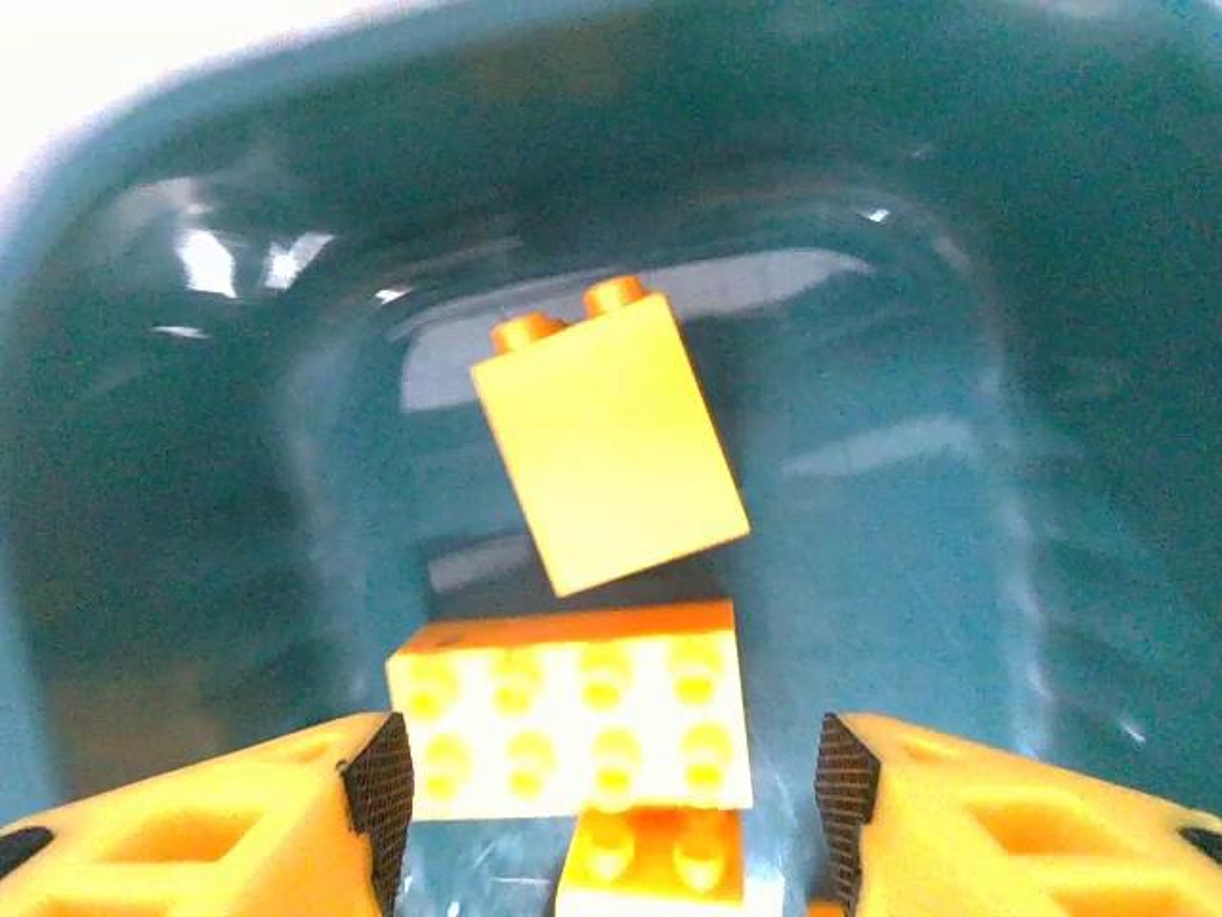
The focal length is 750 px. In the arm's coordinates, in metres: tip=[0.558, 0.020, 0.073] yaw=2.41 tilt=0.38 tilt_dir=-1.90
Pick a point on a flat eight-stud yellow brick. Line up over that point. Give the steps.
Flat eight-stud yellow brick: pixel (569, 717)
Spot straight below the gripper: (648, 648)
Error right in the picture ≈ -0.014 m
Error up in the picture ≈ -0.013 m
Picture right, in the arm's axes = (cos(yaw), sin(yaw)) = (cos(2.41), sin(2.41)) = (-0.744, 0.668)
Picture up, in the arm's axes = (-sin(yaw), cos(yaw)) = (-0.668, -0.744)
Move = error right × picture right + error up × picture up = -0.014 × (-0.744, 0.668) + (-0.013) × (-0.668, -0.744) = (0.019, 0.000) m
Goal = tip + move = (0.558, 0.020) + (0.019, 0.000) = (0.577, 0.020) m
Length of the move = √(0.019² + 0.000²) = 0.019 m
Lined up to begin with (within 0.02 m)? 0.019 < 0.02, so yes
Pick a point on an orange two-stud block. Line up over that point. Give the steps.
Orange two-stud block: pixel (608, 449)
Spot straight below the gripper: (648, 648)
Error right in the picture ≈ -0.004 m
Error up in the picture ≈ 0.036 m
Picture right, in the arm's axes = (cos(yaw), sin(yaw)) = (cos(2.41), sin(2.41)) = (-0.744, 0.668)
Picture up, in the arm's axes = (-sin(yaw), cos(yaw)) = (-0.668, -0.744)
Move = error right × picture right + error up × picture up = -0.004 × (-0.744, 0.668) + 0.036 × (-0.668, -0.744) = (-0.021, -0.029) m
Goal = tip + move = (0.558, 0.020) + (-0.021, -0.029) = (0.537, -0.009) m
Length of the move = √((-0.021)² + (-0.029)²) = 0.036 m
Lined up to begin with (within 0.02 m)? 0.036 ≥ 0.02, so no
